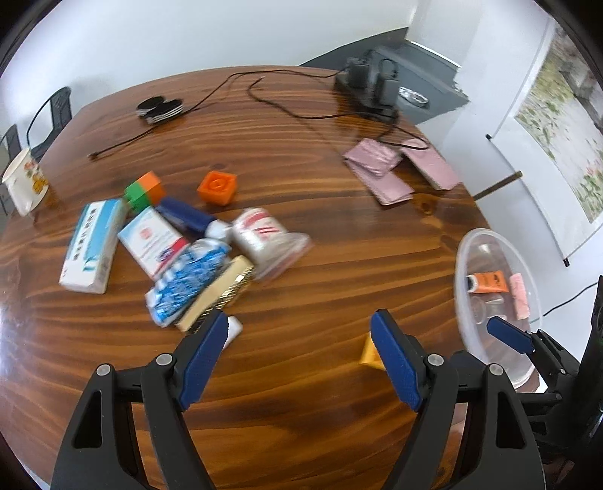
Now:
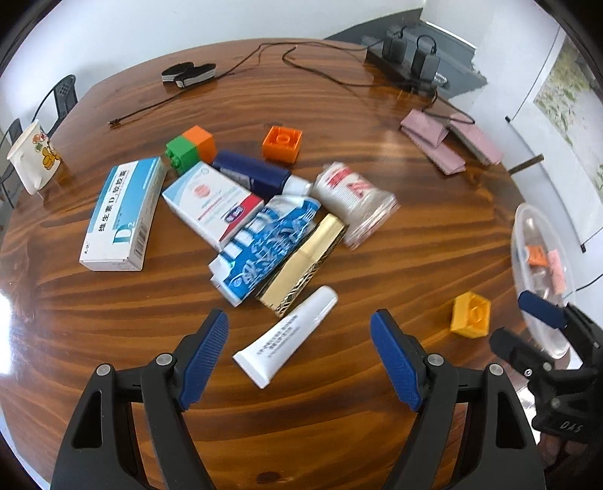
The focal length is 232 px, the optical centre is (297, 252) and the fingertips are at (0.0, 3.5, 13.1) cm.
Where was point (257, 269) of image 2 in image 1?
[175, 300]
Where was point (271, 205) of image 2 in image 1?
[193, 248]
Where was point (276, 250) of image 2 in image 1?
[189, 286]
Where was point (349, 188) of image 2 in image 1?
[257, 232]
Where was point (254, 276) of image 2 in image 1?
[173, 306]
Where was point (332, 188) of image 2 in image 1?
[244, 232]
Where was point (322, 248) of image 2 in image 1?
[228, 285]
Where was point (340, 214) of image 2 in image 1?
[250, 255]
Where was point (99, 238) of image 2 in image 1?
[73, 265]
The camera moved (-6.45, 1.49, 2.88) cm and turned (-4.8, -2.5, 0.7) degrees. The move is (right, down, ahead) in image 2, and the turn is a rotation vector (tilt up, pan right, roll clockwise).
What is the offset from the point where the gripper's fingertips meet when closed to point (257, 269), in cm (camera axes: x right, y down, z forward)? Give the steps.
In image 1: (175, 300)
Lens distortion: too large to triangulate
Depth by eye ≈ 13.7 cm
Right of the camera = (x - centre x) × depth / focal length = (257 - 297) × 13.7 / 232 = -2.4 cm
Down from the camera = (y - centre y) × depth / focal length = (269 - 252) × 13.7 / 232 = 1.0 cm
Offset = (right, down, depth) - fingertips = (-2.4, 1.0, 13.7) - (0.0, 3.5, 13.1) = (-2.4, -2.5, 0.6) cm
Would the fingertips close on that exact spot? no
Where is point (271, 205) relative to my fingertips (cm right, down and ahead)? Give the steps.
In image 1: (193, 248)
Lens distortion: too large to triangulate
Depth by eye ≈ 16.3 cm
Right of the camera = (x - centre x) × depth / focal length = (271 - 297) × 16.3 / 232 = -1.8 cm
Down from the camera = (y - centre y) × depth / focal length = (205 - 252) × 16.3 / 232 = -3.3 cm
Offset = (right, down, depth) - fingertips = (-1.8, -3.3, 16.3) - (0.0, 3.5, 13.1) = (-1.8, -6.8, 3.2) cm
Would the fingertips close on that exact spot? no
